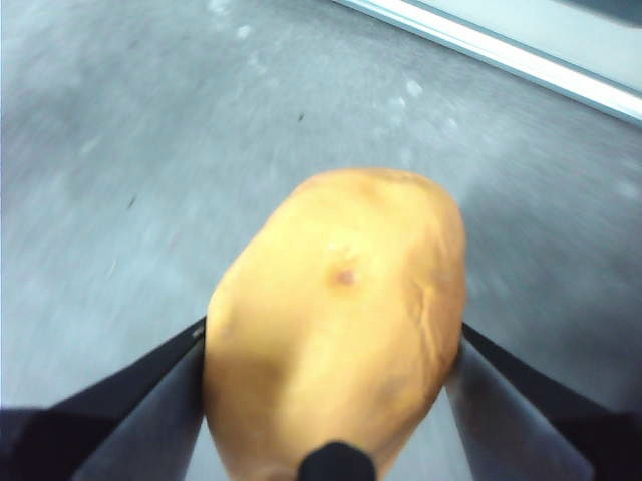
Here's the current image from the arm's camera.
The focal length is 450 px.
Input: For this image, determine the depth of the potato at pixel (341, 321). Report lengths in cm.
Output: 8.7 cm.
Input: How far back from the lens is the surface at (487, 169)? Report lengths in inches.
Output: 9.6 in.
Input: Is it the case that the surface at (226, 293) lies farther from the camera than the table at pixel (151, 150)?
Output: No.
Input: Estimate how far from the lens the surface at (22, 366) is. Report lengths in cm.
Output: 28.8 cm.
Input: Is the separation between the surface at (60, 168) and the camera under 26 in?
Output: Yes.
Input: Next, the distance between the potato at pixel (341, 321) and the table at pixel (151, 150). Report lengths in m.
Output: 0.260 m.
